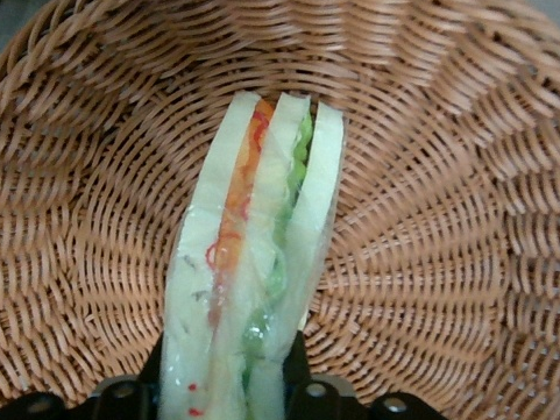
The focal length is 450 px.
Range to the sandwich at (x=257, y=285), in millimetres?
141

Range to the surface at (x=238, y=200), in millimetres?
154

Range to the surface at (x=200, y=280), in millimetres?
138

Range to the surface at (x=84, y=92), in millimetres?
191

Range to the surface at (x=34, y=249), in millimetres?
215

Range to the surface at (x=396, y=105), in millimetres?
201

